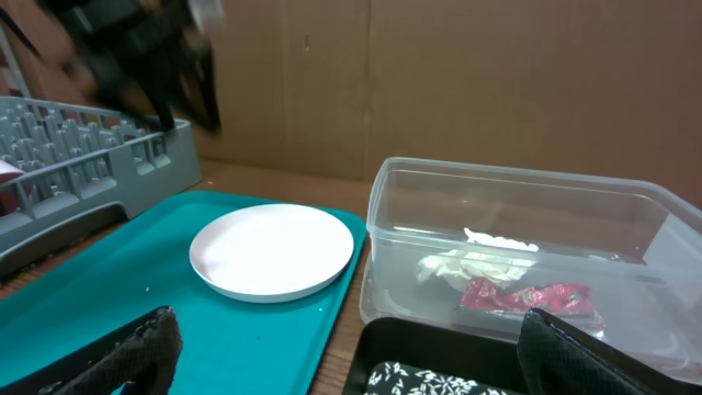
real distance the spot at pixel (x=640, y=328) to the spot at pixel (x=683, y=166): 36 cm.
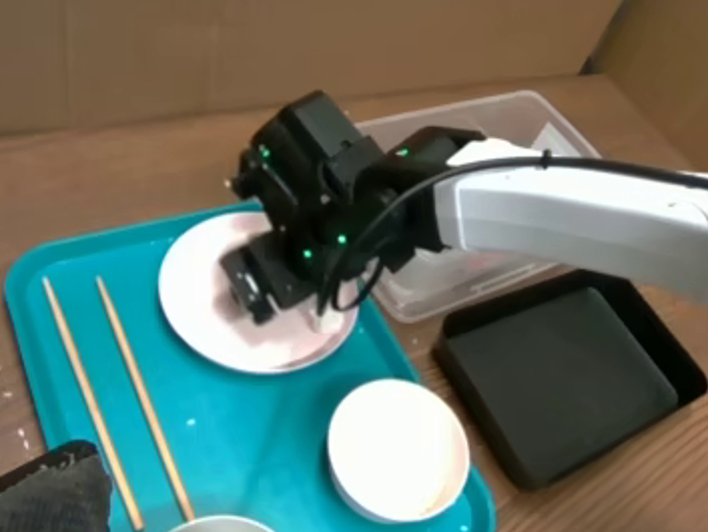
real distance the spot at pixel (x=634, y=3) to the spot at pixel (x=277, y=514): 93 cm.
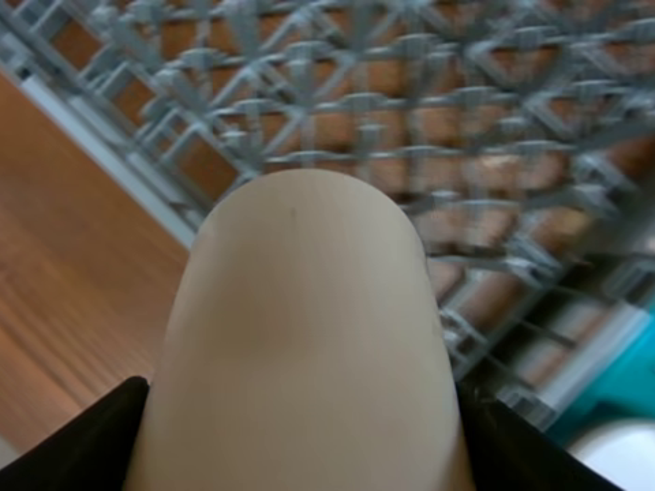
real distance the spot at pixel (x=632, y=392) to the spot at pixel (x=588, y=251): 11 cm.
